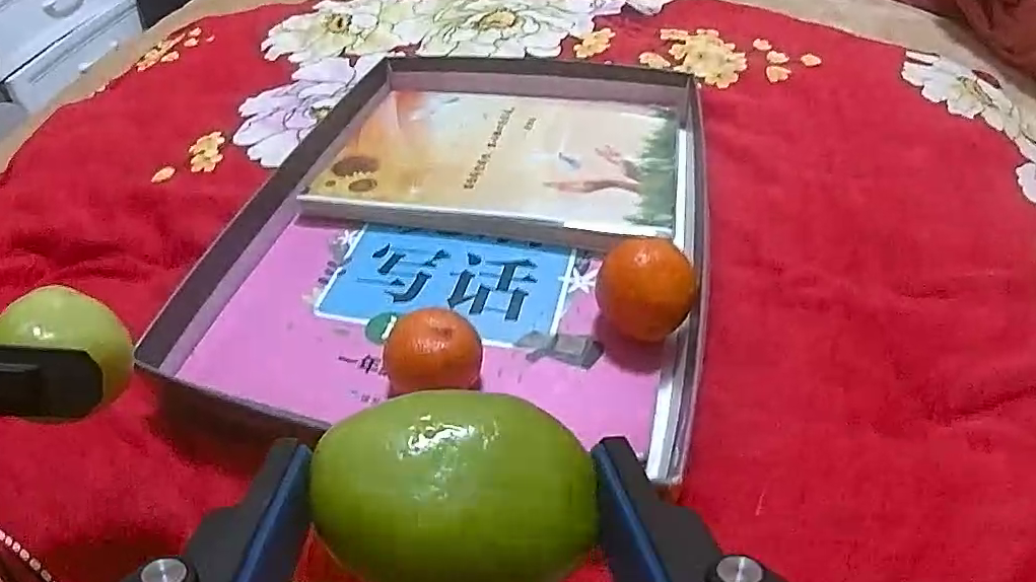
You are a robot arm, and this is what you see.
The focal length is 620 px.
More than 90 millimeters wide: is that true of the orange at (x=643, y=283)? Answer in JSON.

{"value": false}

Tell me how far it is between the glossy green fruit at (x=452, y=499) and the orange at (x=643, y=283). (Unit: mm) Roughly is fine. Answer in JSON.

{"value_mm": 164}

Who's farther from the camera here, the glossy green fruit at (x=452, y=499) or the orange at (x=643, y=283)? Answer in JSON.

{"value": "orange"}

